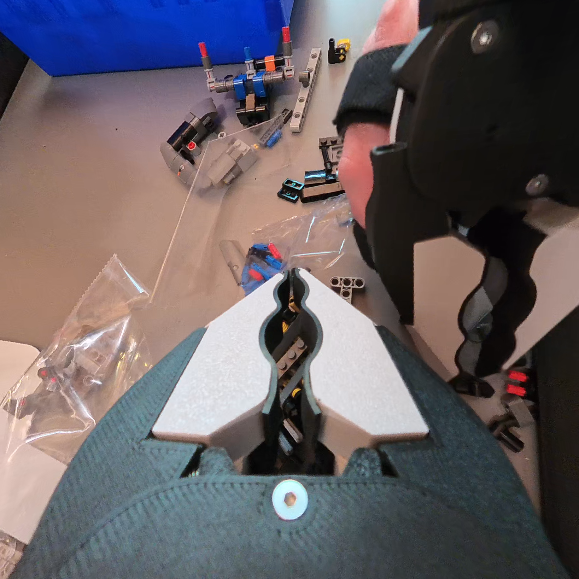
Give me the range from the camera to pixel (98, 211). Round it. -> 26 cm
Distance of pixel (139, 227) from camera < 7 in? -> nope
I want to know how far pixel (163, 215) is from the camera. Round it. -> 25 cm
